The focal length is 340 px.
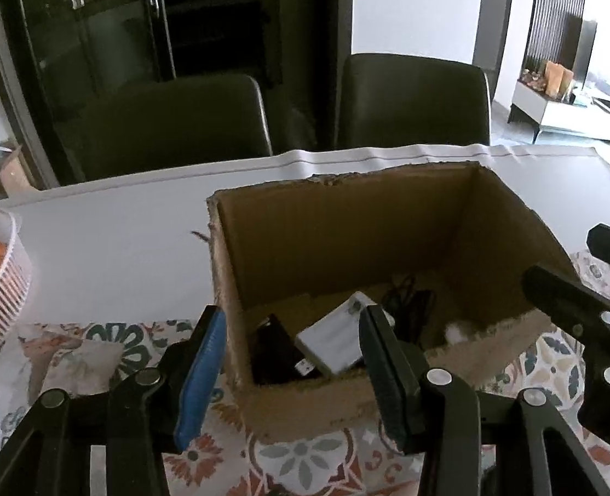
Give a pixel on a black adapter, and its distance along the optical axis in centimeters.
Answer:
(272, 352), 27.1 centimeters

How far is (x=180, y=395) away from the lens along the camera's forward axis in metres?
0.070

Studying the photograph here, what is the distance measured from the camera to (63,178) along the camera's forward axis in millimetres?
1407

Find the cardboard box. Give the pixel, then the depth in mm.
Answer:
(324, 234), 276 mm

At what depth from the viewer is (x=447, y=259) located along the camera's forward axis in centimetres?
34.2

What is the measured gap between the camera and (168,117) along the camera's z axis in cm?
52.8

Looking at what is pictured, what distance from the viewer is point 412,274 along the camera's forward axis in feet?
1.146

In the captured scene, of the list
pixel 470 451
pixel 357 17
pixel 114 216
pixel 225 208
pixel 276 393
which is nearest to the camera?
pixel 470 451

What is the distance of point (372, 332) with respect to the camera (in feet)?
0.329

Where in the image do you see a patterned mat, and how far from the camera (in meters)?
(313, 456), 0.240 meters

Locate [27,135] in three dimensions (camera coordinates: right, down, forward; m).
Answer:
(-1.301, -0.509, 1.111)

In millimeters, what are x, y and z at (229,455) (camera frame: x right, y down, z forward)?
(-61, 175, 239)

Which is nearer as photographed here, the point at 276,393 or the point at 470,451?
the point at 470,451

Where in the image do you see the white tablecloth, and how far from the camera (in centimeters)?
[121, 250], 39.5 centimeters

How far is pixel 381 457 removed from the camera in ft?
0.780

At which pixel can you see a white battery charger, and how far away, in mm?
(332, 341), 263 mm

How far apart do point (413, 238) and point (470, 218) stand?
0.195 feet

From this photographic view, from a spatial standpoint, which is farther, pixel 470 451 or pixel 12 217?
pixel 12 217

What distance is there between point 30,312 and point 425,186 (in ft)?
1.546

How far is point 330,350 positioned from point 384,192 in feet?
0.429

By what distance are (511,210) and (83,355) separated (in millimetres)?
387

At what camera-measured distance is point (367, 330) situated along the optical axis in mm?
105
